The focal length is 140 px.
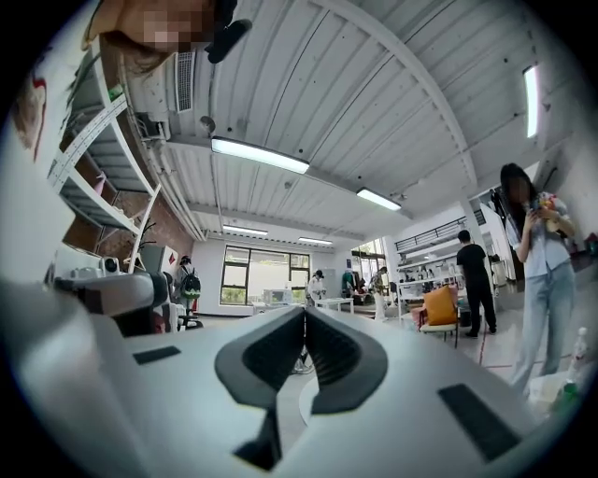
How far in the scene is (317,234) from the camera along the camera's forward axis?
193.06 inches

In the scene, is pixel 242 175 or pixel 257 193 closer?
pixel 242 175

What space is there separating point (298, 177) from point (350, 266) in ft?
14.883

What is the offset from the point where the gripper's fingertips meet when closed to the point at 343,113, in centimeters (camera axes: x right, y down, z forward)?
(49.3, -155.2, 122.3)

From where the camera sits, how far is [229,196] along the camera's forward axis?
285.9cm

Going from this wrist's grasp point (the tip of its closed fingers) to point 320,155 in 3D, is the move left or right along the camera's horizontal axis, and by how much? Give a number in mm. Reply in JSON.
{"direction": "right", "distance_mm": 282}

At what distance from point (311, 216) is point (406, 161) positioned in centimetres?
251.2

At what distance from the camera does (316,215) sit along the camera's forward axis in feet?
12.141

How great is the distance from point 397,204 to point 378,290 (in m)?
2.411

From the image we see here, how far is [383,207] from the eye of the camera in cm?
327.4

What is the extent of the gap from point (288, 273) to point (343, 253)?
2.601 m

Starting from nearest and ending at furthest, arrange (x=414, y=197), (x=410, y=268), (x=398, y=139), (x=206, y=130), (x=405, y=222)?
1. (x=206, y=130)
2. (x=398, y=139)
3. (x=414, y=197)
4. (x=410, y=268)
5. (x=405, y=222)

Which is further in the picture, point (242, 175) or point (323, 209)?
point (323, 209)

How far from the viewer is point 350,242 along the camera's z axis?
539.8 centimetres

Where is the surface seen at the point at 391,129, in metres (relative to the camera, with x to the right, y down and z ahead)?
(1.191, -1.470, 1.434)

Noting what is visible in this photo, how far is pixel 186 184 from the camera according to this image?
7.673ft

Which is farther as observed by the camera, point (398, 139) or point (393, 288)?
point (393, 288)

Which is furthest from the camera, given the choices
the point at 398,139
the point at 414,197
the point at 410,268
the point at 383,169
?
the point at 410,268

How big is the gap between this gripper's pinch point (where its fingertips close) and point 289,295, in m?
2.562

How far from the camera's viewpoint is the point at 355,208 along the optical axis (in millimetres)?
3389

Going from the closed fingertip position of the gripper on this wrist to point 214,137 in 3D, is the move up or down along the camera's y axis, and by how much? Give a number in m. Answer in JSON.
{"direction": "up", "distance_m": 1.169}

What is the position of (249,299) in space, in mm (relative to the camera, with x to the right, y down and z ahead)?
(-1982, 2304, 4822)

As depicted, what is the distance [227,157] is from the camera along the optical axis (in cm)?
190.2

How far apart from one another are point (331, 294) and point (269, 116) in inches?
225.12

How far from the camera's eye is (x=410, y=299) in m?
2.765

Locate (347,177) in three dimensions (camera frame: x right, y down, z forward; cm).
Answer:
(80.7, -109.8, 239.7)

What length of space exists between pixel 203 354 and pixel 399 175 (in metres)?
3.116
